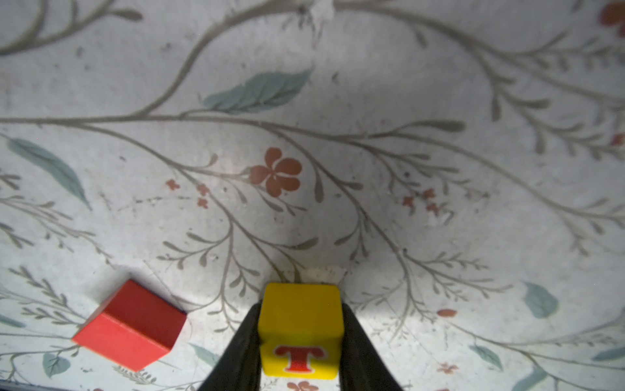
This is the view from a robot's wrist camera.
- the red cube at 131,330_width: 3.1 cm
- spatial distance the red cube at 131,330 to the yellow cube at 300,321: 6.6 cm
